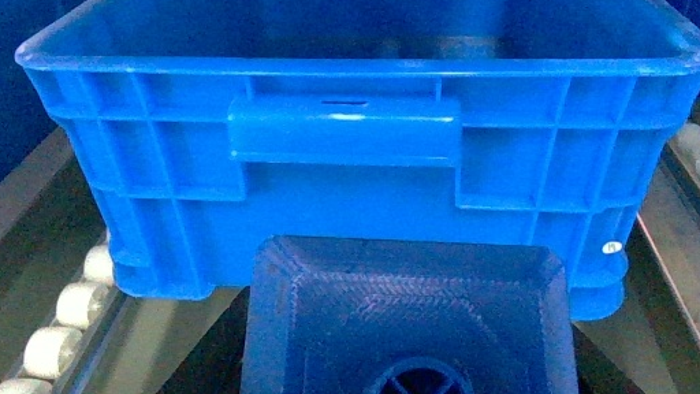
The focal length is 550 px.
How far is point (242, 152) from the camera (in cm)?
25.5
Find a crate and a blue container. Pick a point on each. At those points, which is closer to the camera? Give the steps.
Crate: at (521, 110), depth ≈ 24.3 cm
Blue container: at (414, 363), depth ≈ 6.4 cm
Depths: 6.4 < 24.3
Closer to the camera: blue container
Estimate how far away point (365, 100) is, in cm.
24.3
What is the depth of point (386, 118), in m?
0.237
